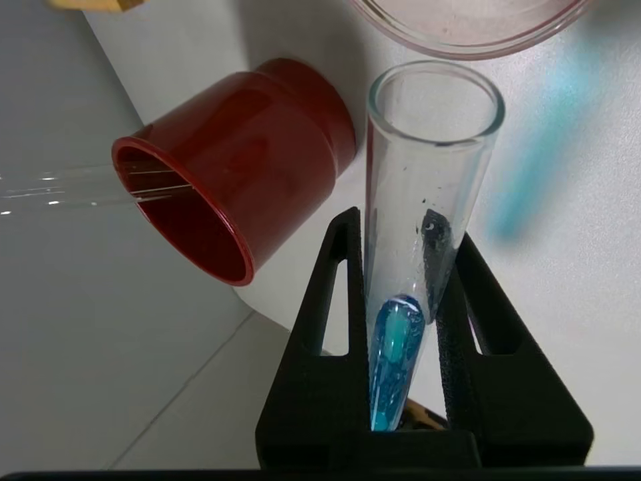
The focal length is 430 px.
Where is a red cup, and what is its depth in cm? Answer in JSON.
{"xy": [255, 141], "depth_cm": 17.8}
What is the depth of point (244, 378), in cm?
62.6
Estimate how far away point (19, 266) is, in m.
0.328
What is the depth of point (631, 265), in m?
0.182
